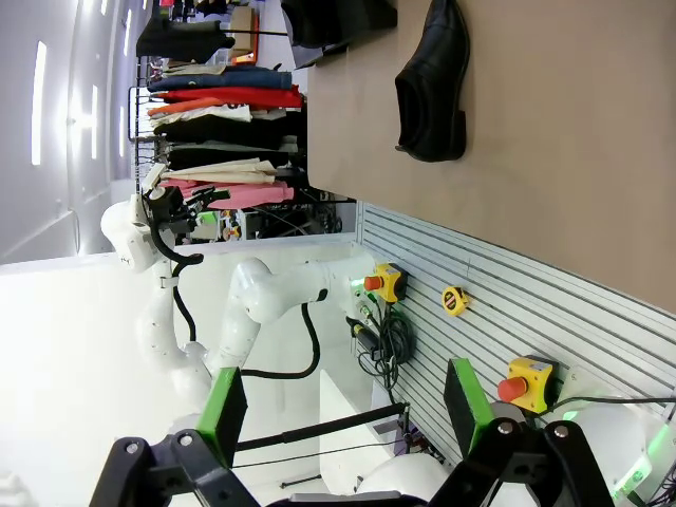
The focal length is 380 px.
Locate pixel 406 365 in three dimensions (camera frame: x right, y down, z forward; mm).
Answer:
(183, 288, 1021)

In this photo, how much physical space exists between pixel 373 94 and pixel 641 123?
0.57 meters

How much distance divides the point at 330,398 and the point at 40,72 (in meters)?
4.77

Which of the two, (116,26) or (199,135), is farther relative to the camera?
(116,26)

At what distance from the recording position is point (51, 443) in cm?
110.1

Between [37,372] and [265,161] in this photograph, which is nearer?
[37,372]

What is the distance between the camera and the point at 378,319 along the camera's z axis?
1.07 m

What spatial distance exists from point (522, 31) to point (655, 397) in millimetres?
531

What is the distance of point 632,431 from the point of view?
1.308 ft

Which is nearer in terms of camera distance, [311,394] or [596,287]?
[596,287]

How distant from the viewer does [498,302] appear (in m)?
0.69

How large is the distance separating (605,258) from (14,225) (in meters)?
4.55

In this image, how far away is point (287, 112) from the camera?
6.470 feet

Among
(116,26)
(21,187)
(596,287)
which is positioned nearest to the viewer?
(596,287)

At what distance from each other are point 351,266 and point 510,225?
0.64 metres

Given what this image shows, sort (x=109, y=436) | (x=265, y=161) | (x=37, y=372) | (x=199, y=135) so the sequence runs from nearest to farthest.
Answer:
(x=37, y=372)
(x=109, y=436)
(x=199, y=135)
(x=265, y=161)

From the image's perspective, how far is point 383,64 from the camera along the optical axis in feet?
2.32

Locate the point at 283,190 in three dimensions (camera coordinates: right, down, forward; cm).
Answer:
(-31.4, -39.8, 211.5)

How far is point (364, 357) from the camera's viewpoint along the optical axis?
120.3 cm

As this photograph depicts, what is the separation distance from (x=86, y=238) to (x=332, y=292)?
4.81 metres

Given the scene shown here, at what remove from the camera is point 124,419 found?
3.983 feet

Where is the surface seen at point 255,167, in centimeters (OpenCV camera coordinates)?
(-45.6, -50.9, 200.0)

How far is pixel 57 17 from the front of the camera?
316.3 cm
